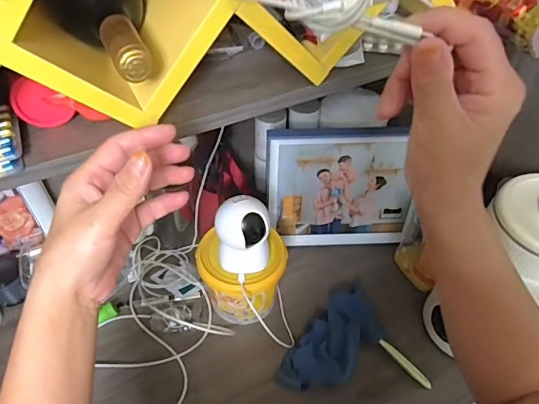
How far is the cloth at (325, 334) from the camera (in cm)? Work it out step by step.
Edges: (361, 288), (285, 388)
Actual size ≈ 19.5 cm
Apparent size = √((361 − 285)² + (388 − 288)²) = 126 px
Focal length ≈ 430 px
Depth = focal length × actual size / apparent size = 430 × 19.5 / 126 = 66.5 cm
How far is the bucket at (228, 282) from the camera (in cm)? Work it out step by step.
Edges: (271, 227), (227, 322)
Actual size ≈ 16.7 cm
Apparent size = √((271 − 227)² + (322 − 227)²) = 105 px
Depth = focal length × actual size / apparent size = 430 × 16.7 / 105 = 68.4 cm
